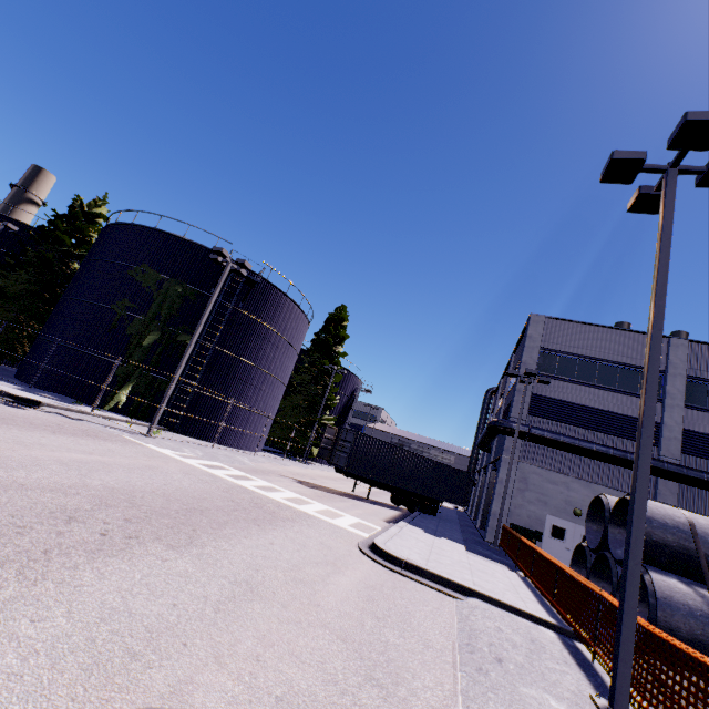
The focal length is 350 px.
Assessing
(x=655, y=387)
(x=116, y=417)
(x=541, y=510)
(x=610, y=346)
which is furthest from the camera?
(x=610, y=346)

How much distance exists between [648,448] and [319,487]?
57.2 ft

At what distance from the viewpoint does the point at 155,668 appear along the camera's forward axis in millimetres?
3240

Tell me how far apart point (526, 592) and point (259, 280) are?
21.4 meters

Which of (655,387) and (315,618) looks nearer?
(315,618)

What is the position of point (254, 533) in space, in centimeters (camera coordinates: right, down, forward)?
(-230, 410, 813)

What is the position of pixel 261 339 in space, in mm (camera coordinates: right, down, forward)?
(-6947, -1123, 26625)

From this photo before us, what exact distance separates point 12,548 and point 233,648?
9.90 ft

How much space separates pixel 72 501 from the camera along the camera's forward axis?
644 cm

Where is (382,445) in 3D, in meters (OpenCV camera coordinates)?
(1.77, 5.73, 22.23)

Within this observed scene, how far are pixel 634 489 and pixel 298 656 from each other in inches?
222

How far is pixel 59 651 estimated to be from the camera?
3.06 meters

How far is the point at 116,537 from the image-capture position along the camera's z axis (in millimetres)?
5586

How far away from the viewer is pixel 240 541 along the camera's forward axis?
24.1 ft

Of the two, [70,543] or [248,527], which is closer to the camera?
[70,543]

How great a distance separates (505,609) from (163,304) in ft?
77.2

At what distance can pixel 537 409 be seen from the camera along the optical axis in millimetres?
22734

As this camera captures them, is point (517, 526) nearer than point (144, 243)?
Yes

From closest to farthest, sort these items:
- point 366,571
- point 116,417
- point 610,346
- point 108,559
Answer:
1. point 108,559
2. point 366,571
3. point 116,417
4. point 610,346

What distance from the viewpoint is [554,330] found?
952 inches

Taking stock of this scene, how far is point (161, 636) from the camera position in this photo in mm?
3688

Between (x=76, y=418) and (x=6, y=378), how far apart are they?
10.5 metres

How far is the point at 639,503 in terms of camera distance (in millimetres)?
5688
